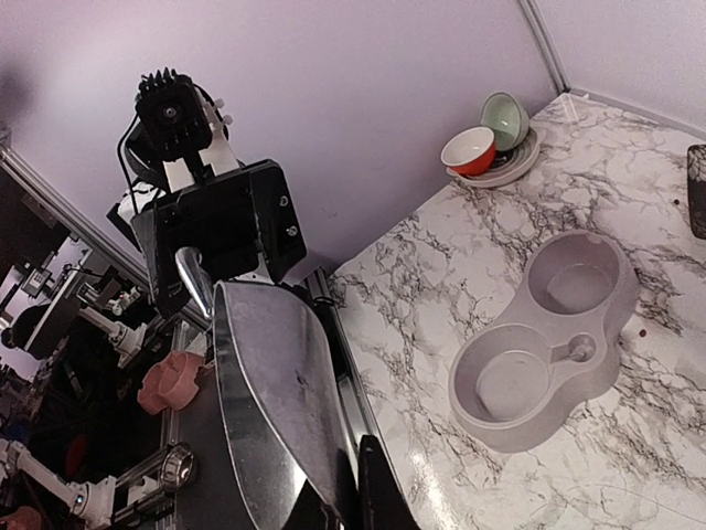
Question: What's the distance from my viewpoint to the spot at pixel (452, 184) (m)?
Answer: 0.762 metres

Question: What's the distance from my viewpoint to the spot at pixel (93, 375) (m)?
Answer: 2.961 metres

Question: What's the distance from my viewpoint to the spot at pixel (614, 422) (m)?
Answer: 0.311 metres

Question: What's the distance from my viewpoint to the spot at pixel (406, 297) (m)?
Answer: 0.641 metres

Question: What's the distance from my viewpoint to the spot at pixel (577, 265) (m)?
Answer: 0.454 metres

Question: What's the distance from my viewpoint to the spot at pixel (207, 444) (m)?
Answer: 0.699 metres

